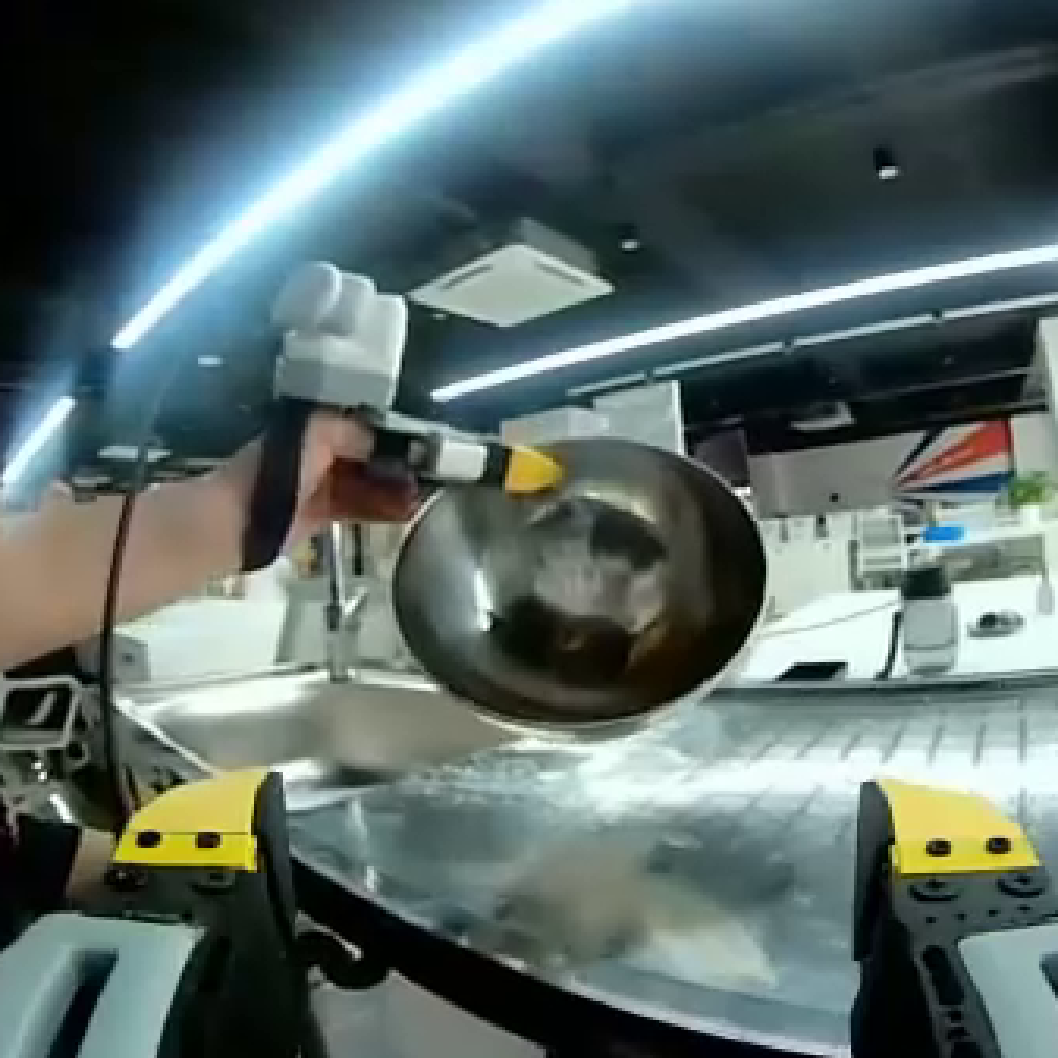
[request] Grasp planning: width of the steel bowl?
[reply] Approx. 20.4 cm
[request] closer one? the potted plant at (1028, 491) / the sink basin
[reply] The sink basin
